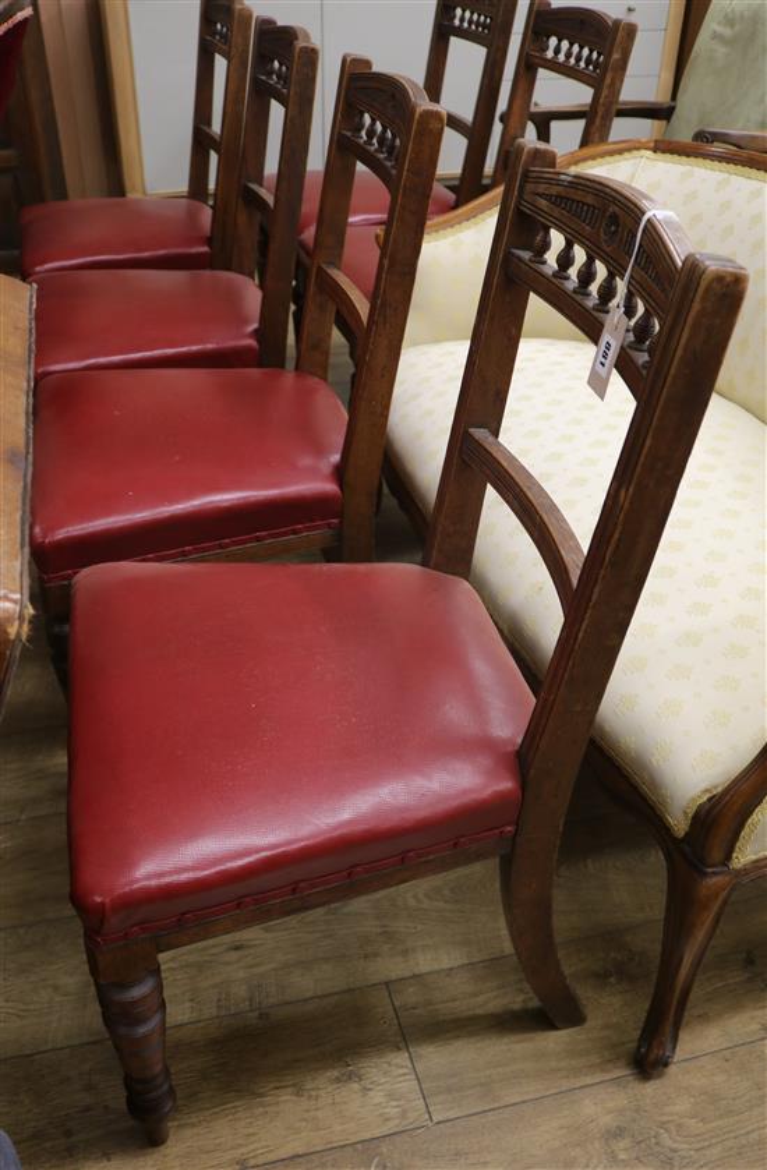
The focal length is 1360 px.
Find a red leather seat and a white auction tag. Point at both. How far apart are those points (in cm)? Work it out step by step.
Red leather seat: pixel (275, 732), depth: about 114.0 cm
White auction tag: pixel (607, 350), depth: about 104.2 cm
Gap in the image plane: about 40.1 cm
Depth gap = 114.0 - 104.2 = 9.8 cm
Total distance = sqrt(gap in the image plane^2 + depth gap^2) = sqrt(40.1^2 + 9.8^2) = 41.3 cm
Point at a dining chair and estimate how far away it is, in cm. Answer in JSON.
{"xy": [382, 660], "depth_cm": 122.5}
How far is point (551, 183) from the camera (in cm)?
113.0
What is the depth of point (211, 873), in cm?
106.5
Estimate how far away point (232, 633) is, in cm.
123.0
